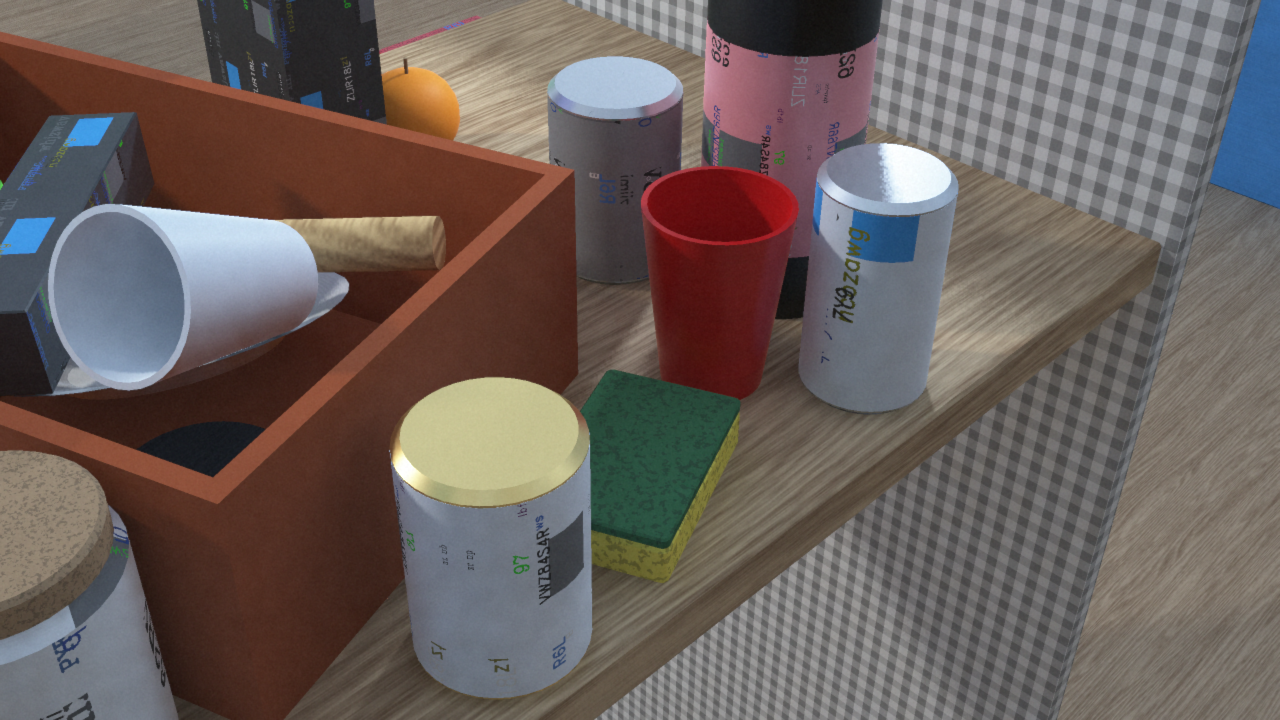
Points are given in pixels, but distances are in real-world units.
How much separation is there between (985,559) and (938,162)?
1.583 ft

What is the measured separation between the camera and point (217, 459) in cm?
61.6

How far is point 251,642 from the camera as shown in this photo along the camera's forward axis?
0.513 m

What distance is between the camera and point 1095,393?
36.50 inches

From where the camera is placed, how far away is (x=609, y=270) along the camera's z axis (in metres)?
0.791

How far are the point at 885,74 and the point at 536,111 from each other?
0.787 ft

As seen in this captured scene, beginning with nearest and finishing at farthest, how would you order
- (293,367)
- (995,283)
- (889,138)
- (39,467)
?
(39,467), (293,367), (995,283), (889,138)

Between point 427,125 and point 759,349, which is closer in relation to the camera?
point 759,349

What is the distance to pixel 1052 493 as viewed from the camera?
3.249ft

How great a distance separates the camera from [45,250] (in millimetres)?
610

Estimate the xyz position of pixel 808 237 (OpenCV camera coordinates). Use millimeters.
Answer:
(89, -65, 747)

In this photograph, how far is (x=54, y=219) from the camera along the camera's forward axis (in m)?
0.632

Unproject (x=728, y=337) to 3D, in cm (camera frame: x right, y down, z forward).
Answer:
(4.3, -1.1, 68.3)

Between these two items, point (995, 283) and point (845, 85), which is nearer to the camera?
point (845, 85)

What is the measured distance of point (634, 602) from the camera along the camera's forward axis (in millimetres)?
602

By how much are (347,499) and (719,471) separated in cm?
18.8

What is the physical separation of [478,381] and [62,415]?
270 mm

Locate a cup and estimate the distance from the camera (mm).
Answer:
[142, 293], 592 mm
